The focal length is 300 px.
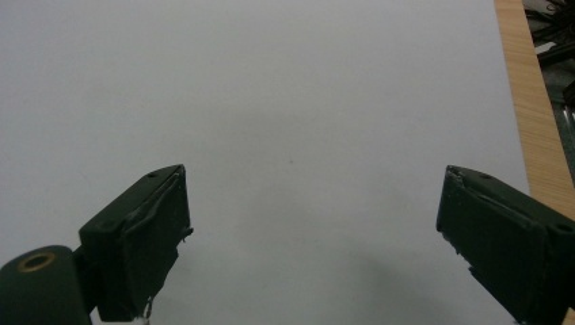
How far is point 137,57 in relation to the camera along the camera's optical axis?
0.606 ft

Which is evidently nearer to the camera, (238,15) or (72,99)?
(72,99)

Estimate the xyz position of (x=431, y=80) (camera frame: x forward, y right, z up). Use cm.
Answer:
(18.5, 9.2, 5.2)

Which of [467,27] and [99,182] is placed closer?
[99,182]

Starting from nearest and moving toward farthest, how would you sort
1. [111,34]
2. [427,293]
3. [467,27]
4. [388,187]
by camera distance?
[427,293], [388,187], [111,34], [467,27]

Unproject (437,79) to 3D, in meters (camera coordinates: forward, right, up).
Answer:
(0.186, 0.096, 0.054)

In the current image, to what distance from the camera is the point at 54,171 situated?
14.0 centimetres

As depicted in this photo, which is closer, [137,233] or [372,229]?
[137,233]

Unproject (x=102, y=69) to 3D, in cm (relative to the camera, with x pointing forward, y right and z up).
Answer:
(17.8, -11.2, 5.7)

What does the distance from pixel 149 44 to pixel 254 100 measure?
0.086m

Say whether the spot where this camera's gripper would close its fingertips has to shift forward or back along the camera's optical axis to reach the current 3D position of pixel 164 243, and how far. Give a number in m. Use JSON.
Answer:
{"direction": "back", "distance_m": 0.036}

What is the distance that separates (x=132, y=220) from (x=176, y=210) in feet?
0.064

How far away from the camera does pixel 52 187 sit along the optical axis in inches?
5.32

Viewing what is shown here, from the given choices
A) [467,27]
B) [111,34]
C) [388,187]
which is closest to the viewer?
[388,187]

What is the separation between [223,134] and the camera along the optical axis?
0.155m

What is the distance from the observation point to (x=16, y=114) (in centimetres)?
15.7

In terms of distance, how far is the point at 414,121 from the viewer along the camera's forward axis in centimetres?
16.6

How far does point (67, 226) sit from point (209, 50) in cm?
12.8

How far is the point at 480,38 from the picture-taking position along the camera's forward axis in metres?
0.212

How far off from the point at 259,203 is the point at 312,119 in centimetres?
5.8

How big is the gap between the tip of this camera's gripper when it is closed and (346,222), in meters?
0.033

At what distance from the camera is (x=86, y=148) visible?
14.7cm

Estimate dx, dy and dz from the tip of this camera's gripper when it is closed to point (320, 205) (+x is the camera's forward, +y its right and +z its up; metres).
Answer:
(0.024, 0.007, -0.011)

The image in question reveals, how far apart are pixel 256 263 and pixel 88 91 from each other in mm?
139

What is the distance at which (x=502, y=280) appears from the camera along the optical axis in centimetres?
7.0

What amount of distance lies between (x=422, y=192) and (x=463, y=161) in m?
0.032

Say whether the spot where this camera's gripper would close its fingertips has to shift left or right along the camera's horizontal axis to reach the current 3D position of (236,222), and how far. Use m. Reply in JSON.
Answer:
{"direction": "left", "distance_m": 0.031}
